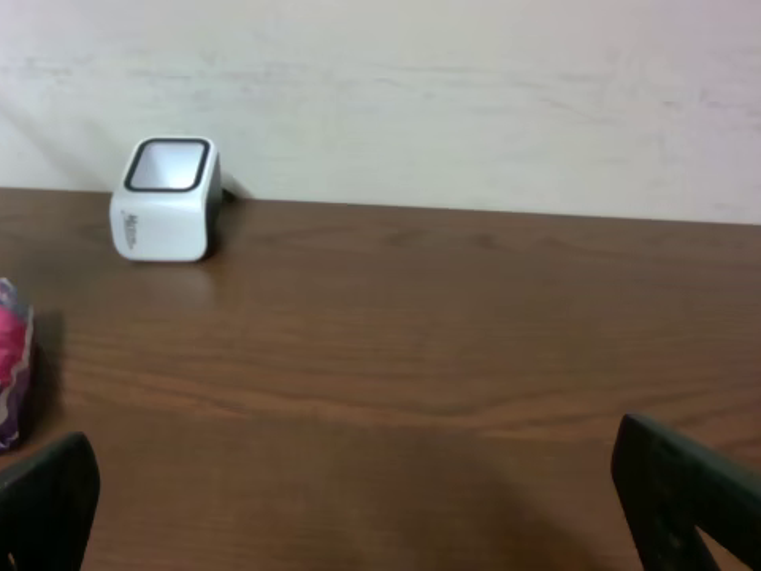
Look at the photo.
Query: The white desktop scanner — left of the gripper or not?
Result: Yes
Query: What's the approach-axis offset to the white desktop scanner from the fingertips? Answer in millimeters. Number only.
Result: 379
